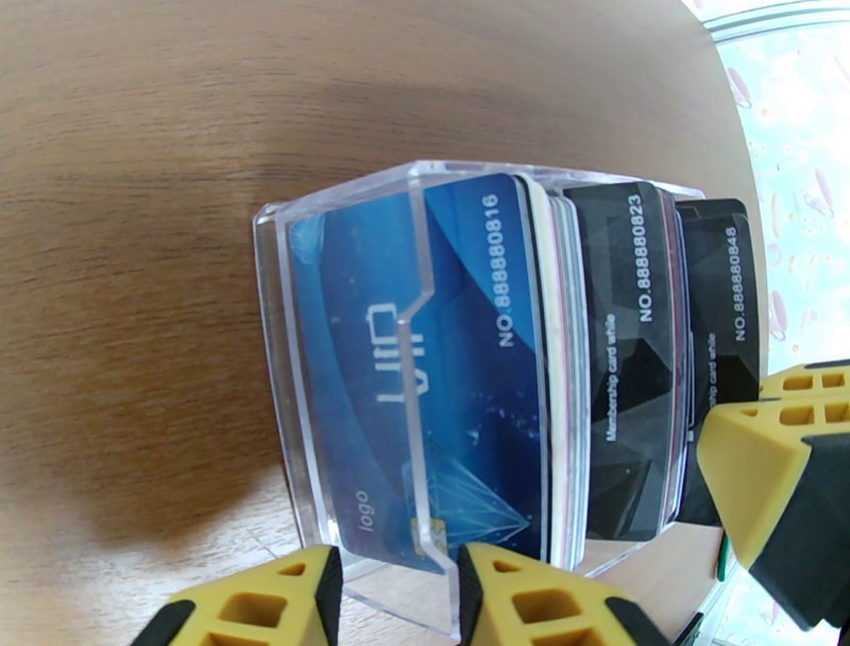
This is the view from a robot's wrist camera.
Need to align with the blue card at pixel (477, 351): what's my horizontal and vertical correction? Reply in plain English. To face the blue card at pixel (477, 351) head-on, the hand should translate 0.9 cm right and 4.8 cm up.
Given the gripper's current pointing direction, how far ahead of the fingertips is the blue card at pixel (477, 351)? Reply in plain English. Projected onto the approach axis, the distance from the fingertips to the blue card at pixel (477, 351) comes to 0.7 cm.
